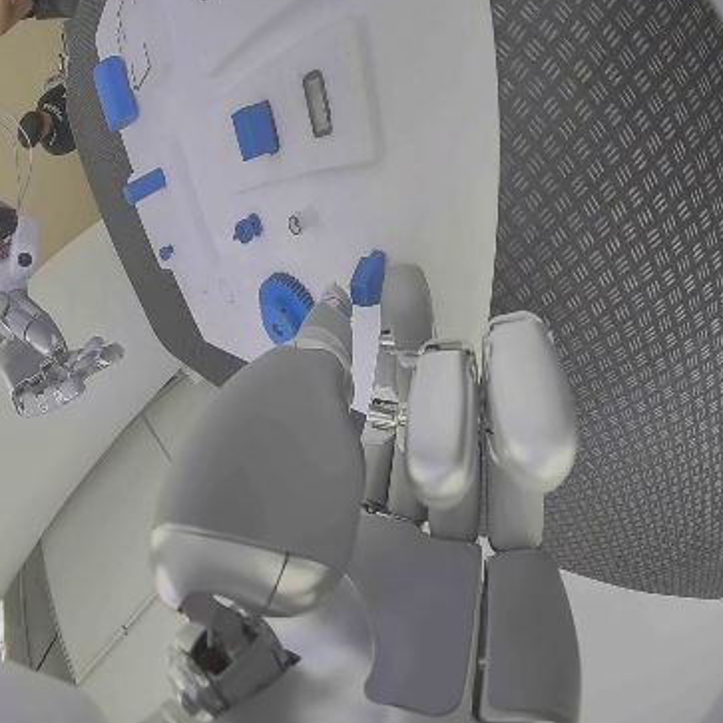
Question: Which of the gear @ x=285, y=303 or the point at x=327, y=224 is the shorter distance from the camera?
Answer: The point at x=327, y=224

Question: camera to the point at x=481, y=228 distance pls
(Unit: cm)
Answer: 10.6 cm

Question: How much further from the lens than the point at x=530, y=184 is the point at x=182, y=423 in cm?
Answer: 106.4 cm

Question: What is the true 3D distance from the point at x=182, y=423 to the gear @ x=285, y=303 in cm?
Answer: 130.7 cm

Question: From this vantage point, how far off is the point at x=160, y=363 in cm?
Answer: 133.3 cm

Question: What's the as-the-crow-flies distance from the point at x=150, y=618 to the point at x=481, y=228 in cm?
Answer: 119.3 cm

